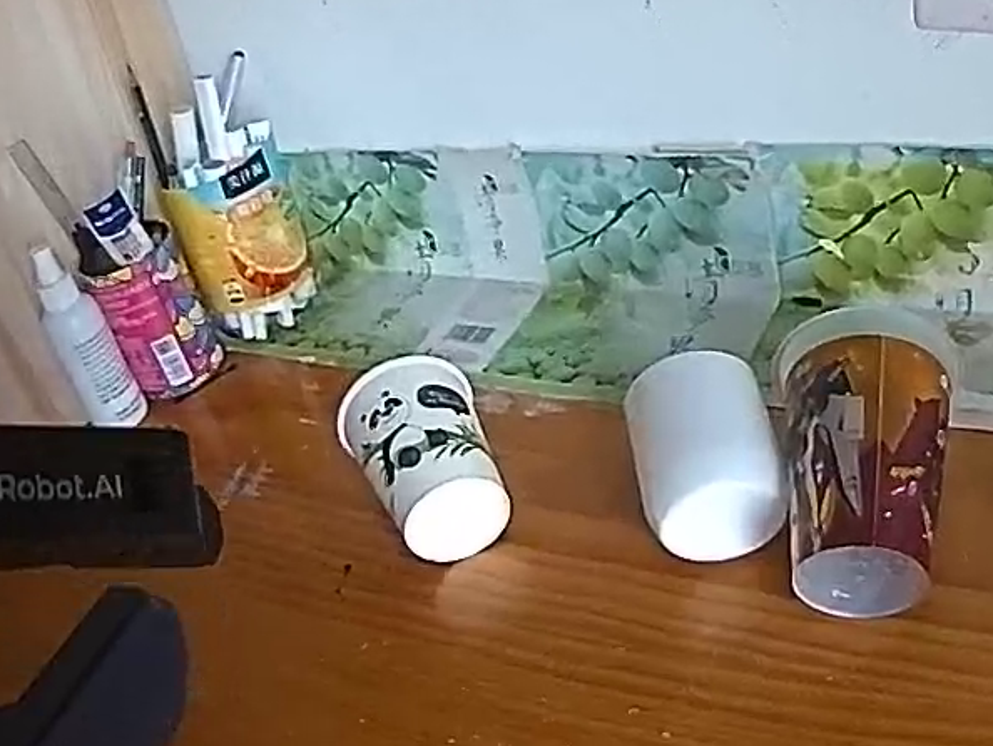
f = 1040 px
- If the image were wrongly displayed as its mirror image, which way would one look from the plain white cup near (692, 420) to find the white paper cup near (405, 420), left or right? Format: JSON
- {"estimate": "right"}
- In 'from the camera, the white paper cup near (405, 420) is on the ___ of the plain white cup near (692, 420)', which option is correct, left or right? Format: JSON
- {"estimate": "left"}
